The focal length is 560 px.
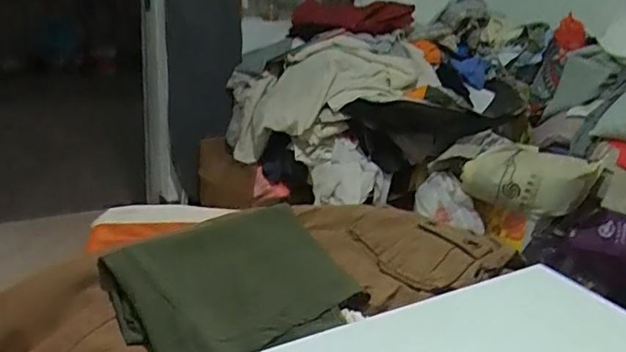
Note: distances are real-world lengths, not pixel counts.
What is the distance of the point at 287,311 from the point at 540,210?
125.4 cm

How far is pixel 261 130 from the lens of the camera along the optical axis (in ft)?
5.99

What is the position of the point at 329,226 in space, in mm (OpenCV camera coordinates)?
(24, 74, 825)

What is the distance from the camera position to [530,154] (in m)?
1.68

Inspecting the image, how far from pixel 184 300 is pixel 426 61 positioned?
1.37 meters

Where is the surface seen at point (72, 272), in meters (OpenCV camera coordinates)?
(-0.283, 0.113, 0.654)

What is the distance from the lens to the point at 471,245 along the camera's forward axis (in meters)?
0.79

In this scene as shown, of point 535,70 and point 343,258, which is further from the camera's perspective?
point 535,70

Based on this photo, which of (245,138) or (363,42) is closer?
(363,42)

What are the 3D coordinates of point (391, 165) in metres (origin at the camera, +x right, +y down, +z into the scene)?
(0.238, -0.032, 1.697)

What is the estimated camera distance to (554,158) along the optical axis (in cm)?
165.3

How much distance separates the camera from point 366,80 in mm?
1678

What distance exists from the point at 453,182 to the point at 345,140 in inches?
14.32

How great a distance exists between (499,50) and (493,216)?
2.048ft

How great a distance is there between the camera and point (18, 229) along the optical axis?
75.15 inches

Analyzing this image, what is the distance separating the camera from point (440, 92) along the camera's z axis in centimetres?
171.6

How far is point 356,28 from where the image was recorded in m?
1.73

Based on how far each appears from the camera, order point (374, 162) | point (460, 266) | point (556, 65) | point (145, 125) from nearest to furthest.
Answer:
point (460, 266), point (374, 162), point (556, 65), point (145, 125)

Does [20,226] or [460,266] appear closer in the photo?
[460,266]

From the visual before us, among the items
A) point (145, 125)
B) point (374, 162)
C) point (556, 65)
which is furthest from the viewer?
point (145, 125)

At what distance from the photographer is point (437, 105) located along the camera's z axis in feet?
5.54

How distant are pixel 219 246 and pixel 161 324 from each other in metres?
0.11

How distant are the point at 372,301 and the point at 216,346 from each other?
21.7 centimetres
